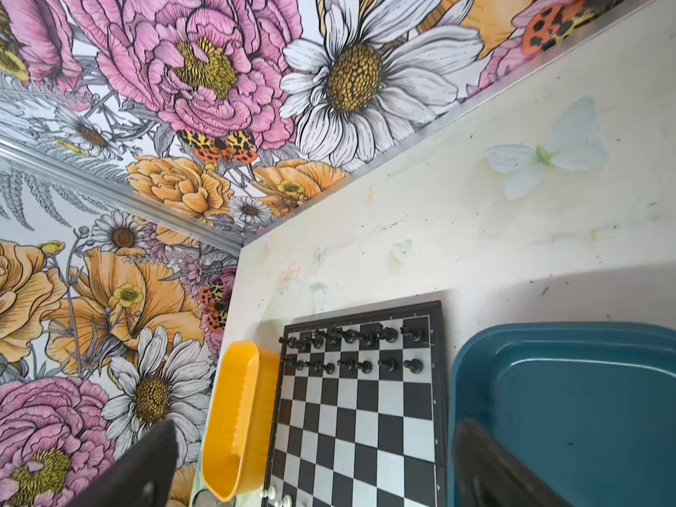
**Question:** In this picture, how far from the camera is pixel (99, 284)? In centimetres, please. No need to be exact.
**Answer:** Depth: 68 cm.

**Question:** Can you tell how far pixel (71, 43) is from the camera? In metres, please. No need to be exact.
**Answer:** Maybe 0.43 m.

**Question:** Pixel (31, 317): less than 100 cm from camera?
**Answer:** Yes.

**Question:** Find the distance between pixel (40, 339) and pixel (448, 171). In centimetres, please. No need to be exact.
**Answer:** Around 87 cm.

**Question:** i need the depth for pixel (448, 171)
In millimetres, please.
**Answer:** I'd estimate 436 mm.

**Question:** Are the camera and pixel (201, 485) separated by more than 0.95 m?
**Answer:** No.

